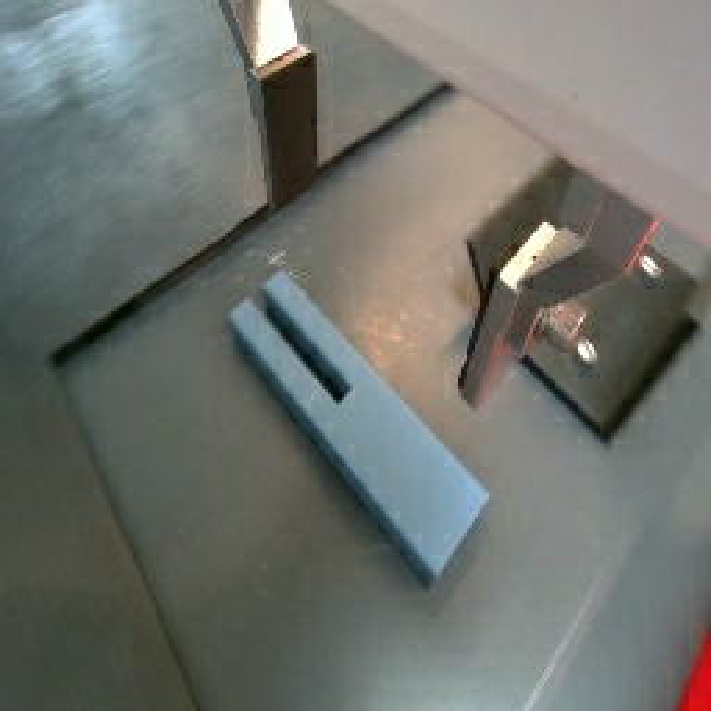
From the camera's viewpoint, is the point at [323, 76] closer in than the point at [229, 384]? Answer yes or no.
No
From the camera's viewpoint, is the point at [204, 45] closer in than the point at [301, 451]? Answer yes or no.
No
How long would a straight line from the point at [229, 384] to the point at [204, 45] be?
Roughly 16.4 centimeters
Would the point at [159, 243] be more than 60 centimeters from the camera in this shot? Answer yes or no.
No
